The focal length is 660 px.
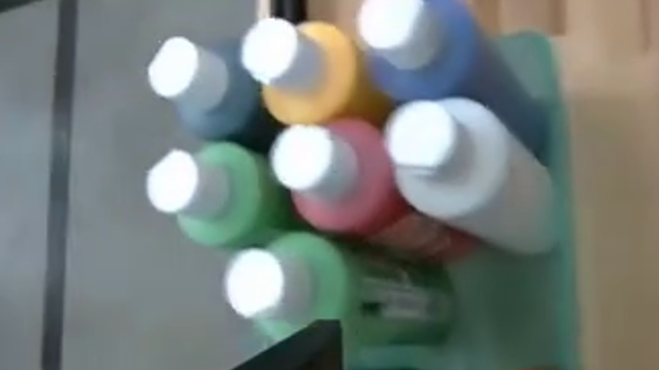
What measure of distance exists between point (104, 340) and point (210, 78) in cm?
153.6

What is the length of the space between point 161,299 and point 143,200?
0.260m

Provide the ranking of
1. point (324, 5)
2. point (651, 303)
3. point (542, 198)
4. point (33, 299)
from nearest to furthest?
point (542, 198) < point (651, 303) < point (324, 5) < point (33, 299)

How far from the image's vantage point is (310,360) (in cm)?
8.9

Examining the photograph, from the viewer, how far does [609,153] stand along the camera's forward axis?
36.0 centimetres

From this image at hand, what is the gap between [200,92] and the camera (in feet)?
1.033

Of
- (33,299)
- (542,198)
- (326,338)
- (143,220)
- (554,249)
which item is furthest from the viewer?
(33,299)

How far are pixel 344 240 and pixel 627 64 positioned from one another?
203mm

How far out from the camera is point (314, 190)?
0.265 metres

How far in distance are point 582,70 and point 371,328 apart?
204 mm

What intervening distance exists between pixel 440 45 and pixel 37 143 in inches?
75.42

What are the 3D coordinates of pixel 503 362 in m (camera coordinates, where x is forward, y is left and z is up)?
(0.365, -0.100, -0.103)

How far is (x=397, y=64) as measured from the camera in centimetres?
27.0

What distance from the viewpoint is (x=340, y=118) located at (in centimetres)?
30.2

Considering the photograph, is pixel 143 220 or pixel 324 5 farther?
pixel 143 220

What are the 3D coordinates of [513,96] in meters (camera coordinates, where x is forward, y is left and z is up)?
(0.309, -0.088, 0.042)

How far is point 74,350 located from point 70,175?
0.461 m

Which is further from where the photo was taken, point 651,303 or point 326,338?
point 651,303

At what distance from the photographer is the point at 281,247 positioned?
28.3cm

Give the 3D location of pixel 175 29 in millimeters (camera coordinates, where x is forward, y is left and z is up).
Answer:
(1809, 372, 386)

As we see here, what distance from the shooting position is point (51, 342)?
5.908 ft

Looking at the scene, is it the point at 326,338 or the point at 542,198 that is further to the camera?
the point at 542,198

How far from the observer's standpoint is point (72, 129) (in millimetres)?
1935
